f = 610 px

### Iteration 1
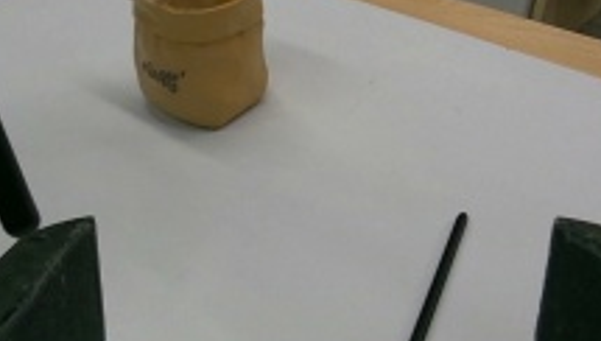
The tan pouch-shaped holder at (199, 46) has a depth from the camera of 34 cm.

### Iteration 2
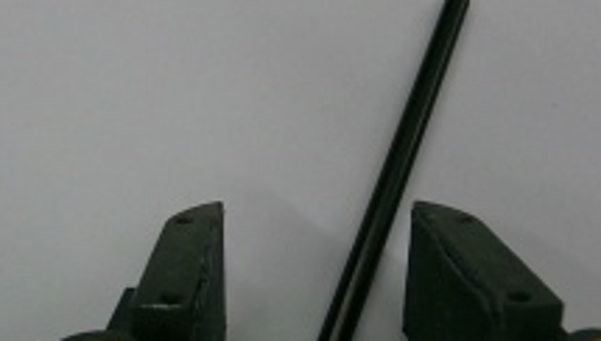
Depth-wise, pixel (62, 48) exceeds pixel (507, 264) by 6 cm.
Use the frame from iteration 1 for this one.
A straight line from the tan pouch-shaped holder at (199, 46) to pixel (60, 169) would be 11 cm long.
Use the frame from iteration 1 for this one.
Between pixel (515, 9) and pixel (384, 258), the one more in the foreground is pixel (384, 258).
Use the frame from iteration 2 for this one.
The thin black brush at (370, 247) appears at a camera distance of 12 cm.
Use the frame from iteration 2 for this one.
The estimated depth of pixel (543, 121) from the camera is 14 cm.
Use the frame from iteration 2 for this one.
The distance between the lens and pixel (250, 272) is 12 cm.
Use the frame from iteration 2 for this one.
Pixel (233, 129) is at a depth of 13 cm.
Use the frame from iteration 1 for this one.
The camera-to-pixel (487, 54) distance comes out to 44 cm.
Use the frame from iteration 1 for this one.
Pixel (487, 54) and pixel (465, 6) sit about 13 cm from each other.
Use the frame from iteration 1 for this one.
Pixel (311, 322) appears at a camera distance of 26 cm.
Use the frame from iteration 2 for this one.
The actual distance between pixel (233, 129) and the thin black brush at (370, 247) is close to 4 cm.
